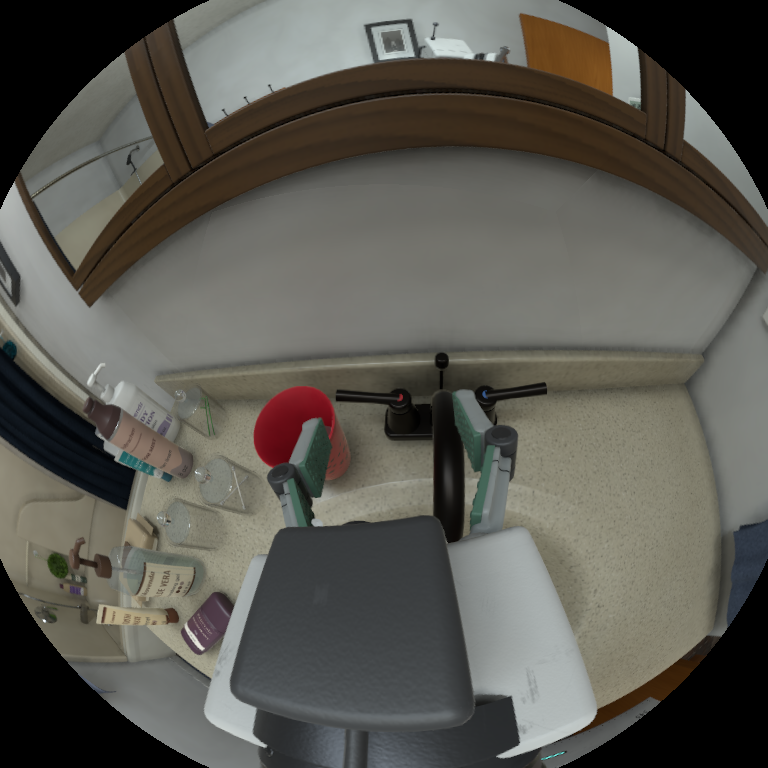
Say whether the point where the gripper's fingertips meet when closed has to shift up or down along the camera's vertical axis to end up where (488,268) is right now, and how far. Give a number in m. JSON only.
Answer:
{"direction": "up", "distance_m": 0.139}

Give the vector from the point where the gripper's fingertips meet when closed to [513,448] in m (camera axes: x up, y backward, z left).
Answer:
(-0.001, 0.057, -0.053)

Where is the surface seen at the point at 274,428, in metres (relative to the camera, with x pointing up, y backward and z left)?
(-0.055, -0.290, 0.135)

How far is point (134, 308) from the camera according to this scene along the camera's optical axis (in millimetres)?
260

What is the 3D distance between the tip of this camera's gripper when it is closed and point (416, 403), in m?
0.230

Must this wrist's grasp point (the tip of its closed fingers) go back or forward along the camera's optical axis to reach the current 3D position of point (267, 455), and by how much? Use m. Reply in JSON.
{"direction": "forward", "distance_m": 0.099}

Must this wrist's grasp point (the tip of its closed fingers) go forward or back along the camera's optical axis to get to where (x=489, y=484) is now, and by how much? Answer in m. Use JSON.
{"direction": "back", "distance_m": 0.075}

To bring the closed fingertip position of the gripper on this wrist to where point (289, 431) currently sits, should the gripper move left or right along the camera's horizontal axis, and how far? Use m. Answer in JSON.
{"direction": "left", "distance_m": 0.128}

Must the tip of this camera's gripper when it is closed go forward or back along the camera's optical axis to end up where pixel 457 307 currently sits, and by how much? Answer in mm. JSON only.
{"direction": "forward", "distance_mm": 104}

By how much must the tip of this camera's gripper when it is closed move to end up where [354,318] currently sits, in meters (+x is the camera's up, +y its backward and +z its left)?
(0.103, -0.130, 0.038)

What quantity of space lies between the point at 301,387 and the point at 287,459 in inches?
3.81

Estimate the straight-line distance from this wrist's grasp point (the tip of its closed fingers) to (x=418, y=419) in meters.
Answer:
0.185

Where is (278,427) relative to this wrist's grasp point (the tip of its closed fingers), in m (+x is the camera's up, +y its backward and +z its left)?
(-0.027, -0.141, 0.136)

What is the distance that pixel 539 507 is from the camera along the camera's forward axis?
0.264 metres

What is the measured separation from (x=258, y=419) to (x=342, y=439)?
0.101 m

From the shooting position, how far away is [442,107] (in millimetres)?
82

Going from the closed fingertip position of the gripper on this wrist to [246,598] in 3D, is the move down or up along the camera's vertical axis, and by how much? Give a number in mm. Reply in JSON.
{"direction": "down", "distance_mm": 26}

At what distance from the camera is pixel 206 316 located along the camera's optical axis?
285 millimetres

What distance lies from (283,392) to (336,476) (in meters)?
0.132

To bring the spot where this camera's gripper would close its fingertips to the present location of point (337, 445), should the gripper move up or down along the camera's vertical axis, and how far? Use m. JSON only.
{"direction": "down", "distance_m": 0.039}
